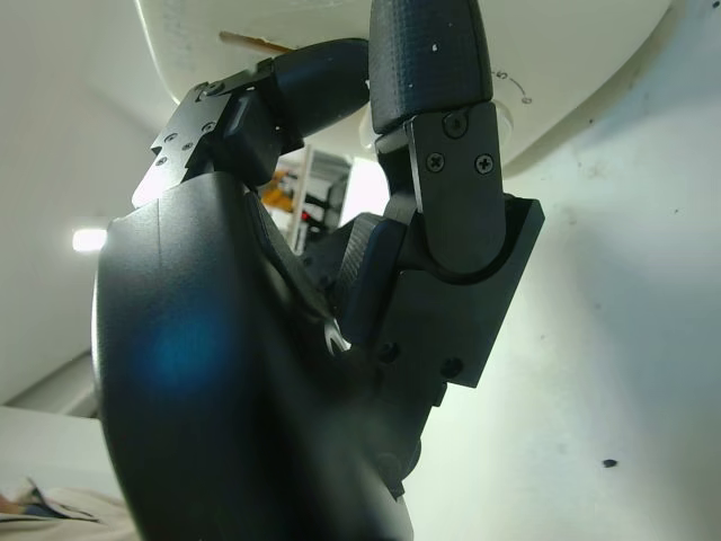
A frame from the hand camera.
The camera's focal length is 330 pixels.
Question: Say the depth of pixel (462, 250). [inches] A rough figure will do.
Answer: Looks like 3 inches.

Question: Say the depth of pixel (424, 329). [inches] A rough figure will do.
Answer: Looks like 3 inches.

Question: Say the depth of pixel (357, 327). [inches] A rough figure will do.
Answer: Looks like 3 inches.

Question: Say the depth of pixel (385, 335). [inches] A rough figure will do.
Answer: Looks like 3 inches.

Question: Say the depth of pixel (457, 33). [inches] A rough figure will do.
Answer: Looks like 3 inches.

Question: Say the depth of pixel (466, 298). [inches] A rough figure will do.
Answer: Looks like 3 inches.

